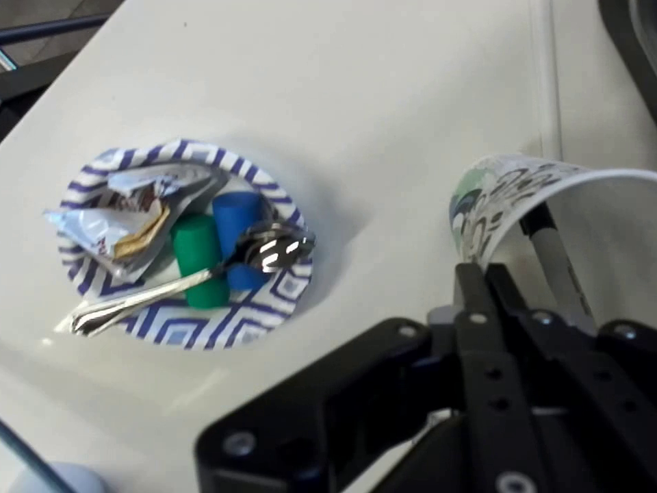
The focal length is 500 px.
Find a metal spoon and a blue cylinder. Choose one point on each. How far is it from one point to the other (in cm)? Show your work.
Metal spoon: at (273, 244), depth ≈ 29.9 cm
Blue cylinder: at (237, 206), depth ≈ 30.7 cm
Gap in the image plane ≈ 3.3 cm
Depth gap = 30.7 - 29.9 = 0.8 cm
Total distance = √(gap in the image plane² + depth gap²) = √(3.3² + 0.8²) = 3.4 cm
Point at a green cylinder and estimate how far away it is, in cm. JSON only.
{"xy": [194, 242], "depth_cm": 31.3}
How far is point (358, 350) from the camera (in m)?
0.112
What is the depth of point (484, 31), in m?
0.297
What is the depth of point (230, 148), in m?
0.316
